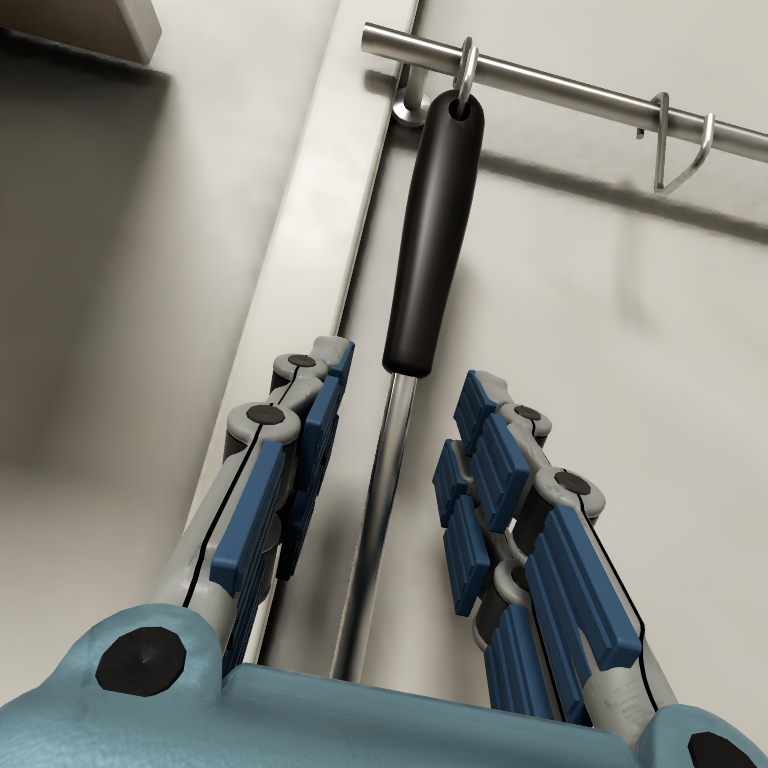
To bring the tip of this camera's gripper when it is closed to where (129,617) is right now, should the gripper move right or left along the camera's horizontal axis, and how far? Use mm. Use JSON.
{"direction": "left", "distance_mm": 31}

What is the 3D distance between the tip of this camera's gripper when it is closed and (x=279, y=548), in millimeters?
75

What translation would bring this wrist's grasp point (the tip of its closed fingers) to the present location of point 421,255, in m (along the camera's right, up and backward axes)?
(0.010, 0.065, -0.017)

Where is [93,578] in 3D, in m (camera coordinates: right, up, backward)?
(-0.121, -0.081, -0.192)

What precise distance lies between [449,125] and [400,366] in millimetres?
100

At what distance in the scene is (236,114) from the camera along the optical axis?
0.245m

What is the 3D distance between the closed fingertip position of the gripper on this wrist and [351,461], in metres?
0.071

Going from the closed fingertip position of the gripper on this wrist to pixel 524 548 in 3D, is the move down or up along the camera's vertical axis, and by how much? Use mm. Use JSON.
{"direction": "down", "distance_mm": 17}

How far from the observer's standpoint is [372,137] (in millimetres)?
229

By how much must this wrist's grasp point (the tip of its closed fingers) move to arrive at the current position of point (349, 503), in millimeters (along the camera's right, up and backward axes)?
(-20, -36, -62)

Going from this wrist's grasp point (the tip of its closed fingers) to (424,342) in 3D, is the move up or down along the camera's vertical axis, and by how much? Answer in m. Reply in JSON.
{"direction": "up", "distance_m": 0.033}

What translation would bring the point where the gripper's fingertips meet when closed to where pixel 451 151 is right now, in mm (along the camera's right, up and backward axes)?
(22, 108, -29)

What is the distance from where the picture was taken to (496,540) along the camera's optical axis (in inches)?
4.81

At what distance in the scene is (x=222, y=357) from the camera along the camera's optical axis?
0.217 meters

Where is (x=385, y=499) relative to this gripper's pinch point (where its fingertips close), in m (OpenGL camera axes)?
(-0.003, -0.018, 0.000)

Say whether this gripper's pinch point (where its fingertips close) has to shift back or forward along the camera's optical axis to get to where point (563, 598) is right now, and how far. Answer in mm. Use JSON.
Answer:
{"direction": "back", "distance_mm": 68}

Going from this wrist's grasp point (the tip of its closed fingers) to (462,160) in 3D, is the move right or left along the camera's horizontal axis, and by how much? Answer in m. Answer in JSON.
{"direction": "right", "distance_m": 0.026}

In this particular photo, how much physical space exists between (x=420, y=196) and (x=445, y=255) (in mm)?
25

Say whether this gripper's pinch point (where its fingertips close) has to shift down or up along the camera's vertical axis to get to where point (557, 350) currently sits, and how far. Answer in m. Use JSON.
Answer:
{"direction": "up", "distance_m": 0.036}
